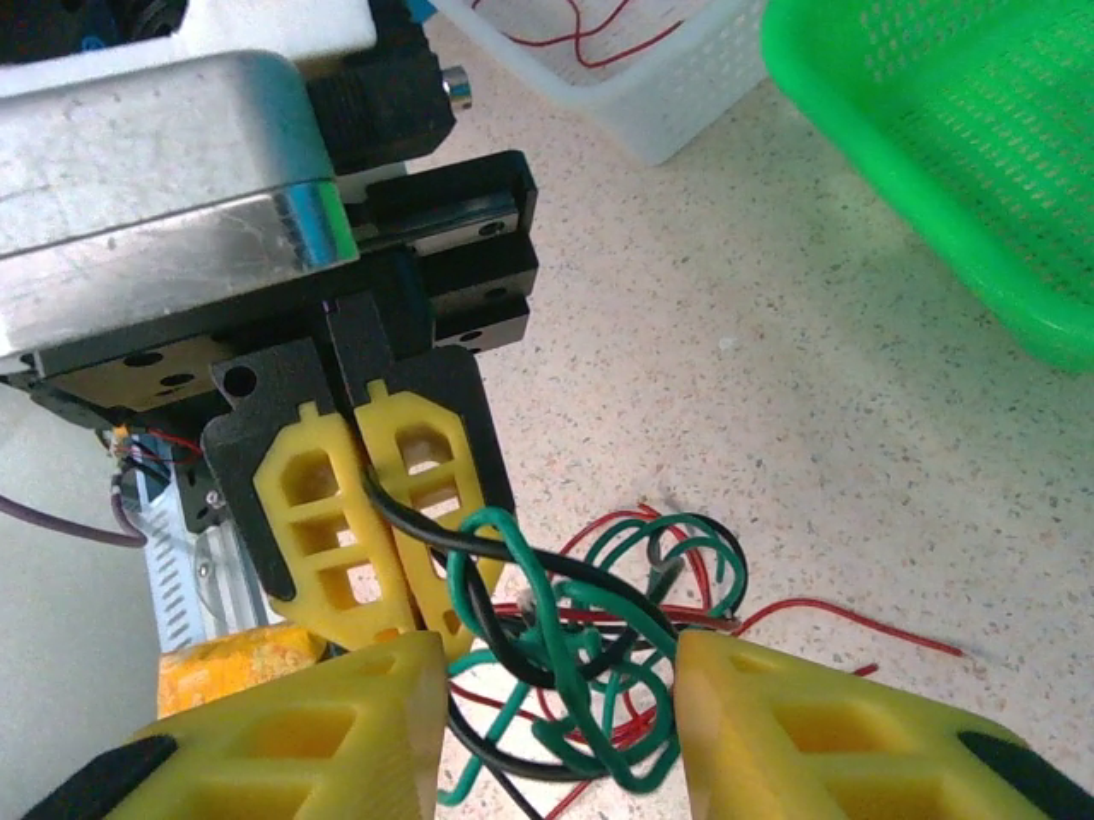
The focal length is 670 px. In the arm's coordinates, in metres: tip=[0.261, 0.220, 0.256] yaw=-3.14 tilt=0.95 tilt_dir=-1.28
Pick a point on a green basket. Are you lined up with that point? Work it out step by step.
Green basket: pixel (959, 101)
Where the gripper would land if lowered straight down: (764, 704)
Gap right in the picture ≈ 0.147 m
Gap up in the picture ≈ 0.299 m
Picture right, in the arm's axes = (cos(yaw), sin(yaw)) = (cos(-3.14), sin(-3.14)) = (-1.000, -0.002)
Picture up, in the arm's axes = (-sin(yaw), cos(yaw)) = (0.002, -1.000)
Move = gap right × picture right + gap up × picture up = 0.147 × (-1.000, -0.002) + 0.299 × (0.002, -1.000) = (-0.146, -0.299) m
Target = tip + move = (0.261, 0.220) + (-0.146, -0.299) = (0.115, -0.079) m
Length of the move = √((-0.146)² + (-0.299)²) = 0.333 m
Lined up (within 0.02 m)? 0.333 ≥ 0.02, so no
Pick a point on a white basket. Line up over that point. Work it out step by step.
White basket: pixel (662, 94)
Where the gripper would land if lowered straight down: (764, 704)
Gap right in the picture ≈ -0.003 m
Gap up in the picture ≈ 0.301 m
Picture right, in the arm's axes = (cos(yaw), sin(yaw)) = (cos(-3.14), sin(-3.14)) = (-1.000, -0.002)
Picture up, in the arm's axes = (-sin(yaw), cos(yaw)) = (0.002, -1.000)
Move = gap right × picture right + gap up × picture up = -0.003 × (-1.000, -0.002) + 0.301 × (0.002, -1.000) = (0.004, -0.301) m
Target = tip + move = (0.261, 0.220) + (0.004, -0.301) = (0.265, -0.081) m
Length of the move = √(0.004² + (-0.301)²) = 0.301 m
Lined up before the move (within 0.02 m)? 0.301 ≥ 0.02, so no
